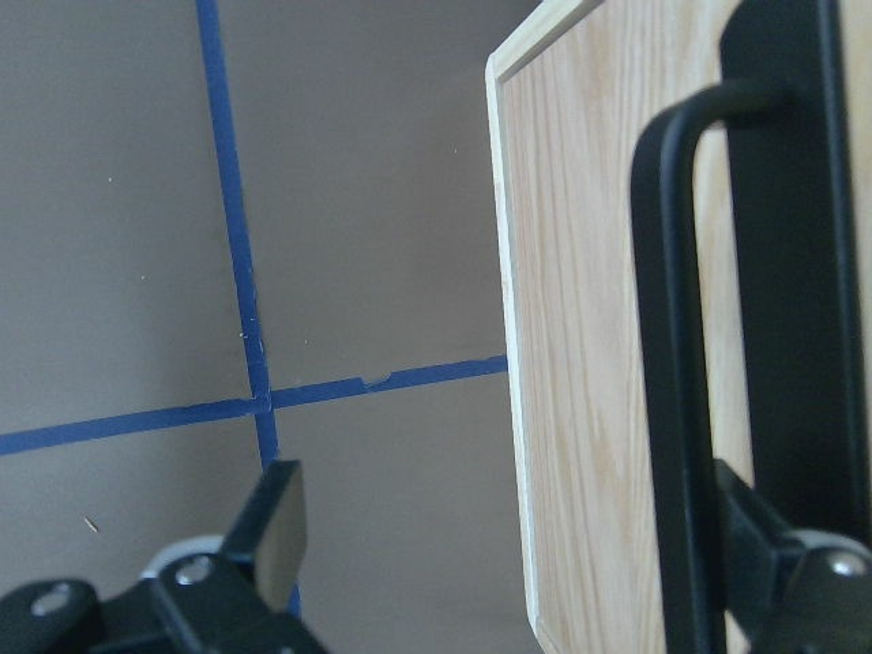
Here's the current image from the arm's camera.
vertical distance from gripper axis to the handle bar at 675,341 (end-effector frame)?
Moving 41 mm up aligns it.

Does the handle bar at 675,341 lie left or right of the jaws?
Right, that's it.

